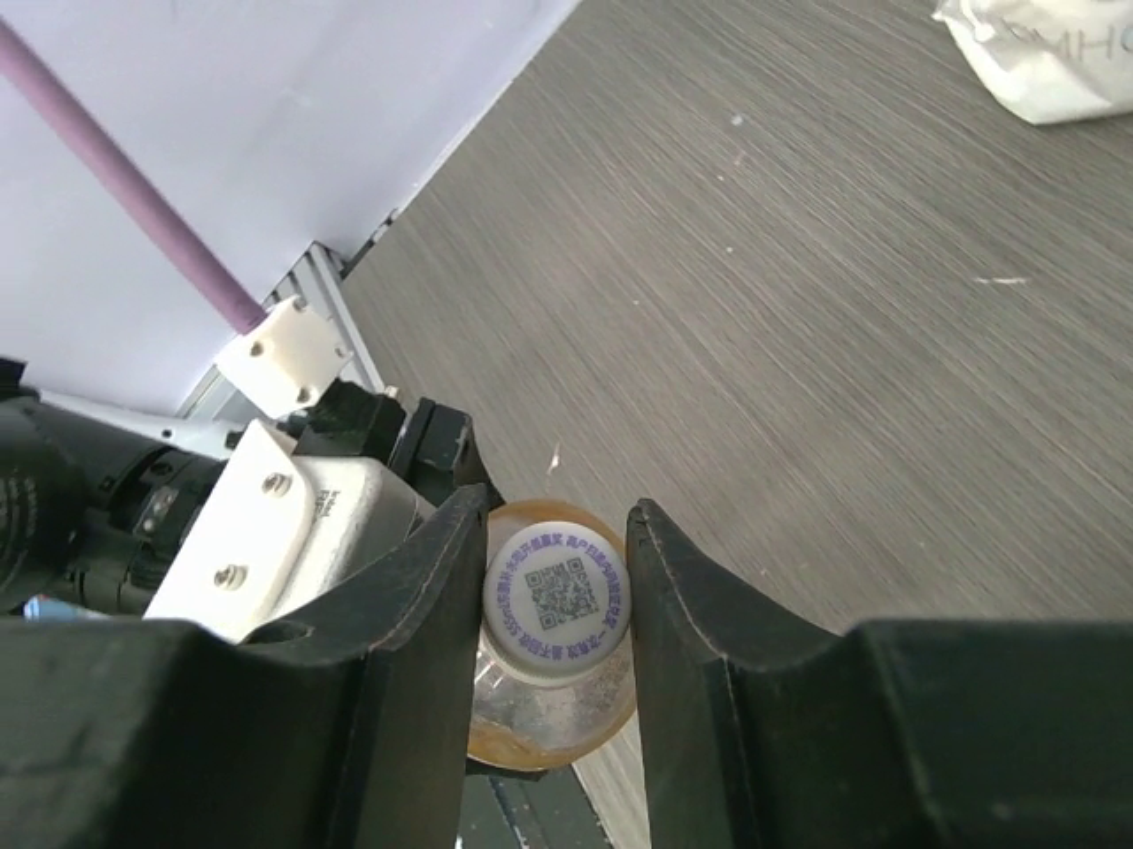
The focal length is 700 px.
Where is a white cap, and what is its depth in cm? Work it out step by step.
Pixel: (556, 584)
Opposite edges: (556, 522), (556, 681)
Size in the image = 681 − 522 = 159 px
True size ≈ 3.0 cm
Depth = focal length × true size ÷ size in the image = 700 × 3.0 ÷ 159 = 13.2 cm
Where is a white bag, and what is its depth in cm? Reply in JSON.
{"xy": [1052, 61], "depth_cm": 33.0}
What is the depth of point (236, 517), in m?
0.141
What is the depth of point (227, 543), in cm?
13.8
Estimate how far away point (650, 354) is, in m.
0.470
